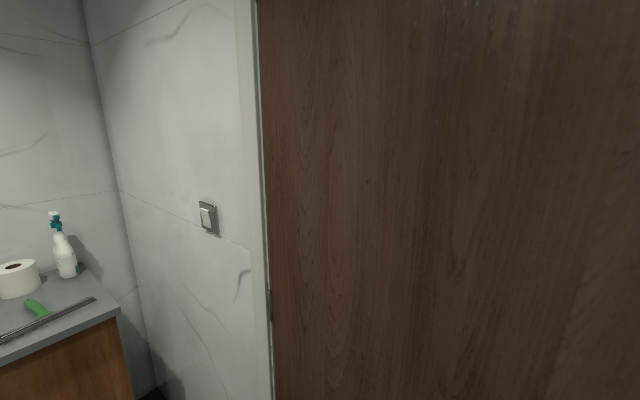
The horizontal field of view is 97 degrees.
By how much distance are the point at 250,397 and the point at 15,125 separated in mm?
1279

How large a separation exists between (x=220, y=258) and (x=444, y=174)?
0.68m

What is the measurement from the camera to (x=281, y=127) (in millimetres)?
581

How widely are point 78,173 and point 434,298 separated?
1.44 m

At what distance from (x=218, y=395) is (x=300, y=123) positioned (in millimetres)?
1105

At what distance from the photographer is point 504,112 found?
1.116ft

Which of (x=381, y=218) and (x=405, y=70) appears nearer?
(x=405, y=70)

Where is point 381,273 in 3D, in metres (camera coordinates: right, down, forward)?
(0.110, 0.131, 0.502)

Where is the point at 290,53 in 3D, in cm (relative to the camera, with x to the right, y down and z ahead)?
(-5.5, -27.4, 52.5)

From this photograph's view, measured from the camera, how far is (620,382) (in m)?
0.33

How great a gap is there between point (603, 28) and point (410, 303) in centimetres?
41.8

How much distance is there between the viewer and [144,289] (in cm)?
139.8

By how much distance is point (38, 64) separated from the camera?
3.429 feet

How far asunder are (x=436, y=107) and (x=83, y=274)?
4.691ft

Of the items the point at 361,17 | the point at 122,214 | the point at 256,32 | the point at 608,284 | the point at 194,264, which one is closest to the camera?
the point at 608,284

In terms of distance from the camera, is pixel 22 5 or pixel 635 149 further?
pixel 22 5

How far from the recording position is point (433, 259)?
436 mm

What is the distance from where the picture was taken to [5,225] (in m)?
1.05

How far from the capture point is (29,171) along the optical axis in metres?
1.08

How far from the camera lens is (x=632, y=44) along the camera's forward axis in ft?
0.88

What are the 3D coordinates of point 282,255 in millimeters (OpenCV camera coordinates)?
(-89, 132, 669)

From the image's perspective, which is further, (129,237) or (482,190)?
(129,237)

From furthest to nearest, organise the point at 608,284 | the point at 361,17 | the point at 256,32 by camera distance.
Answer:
1. the point at 256,32
2. the point at 361,17
3. the point at 608,284
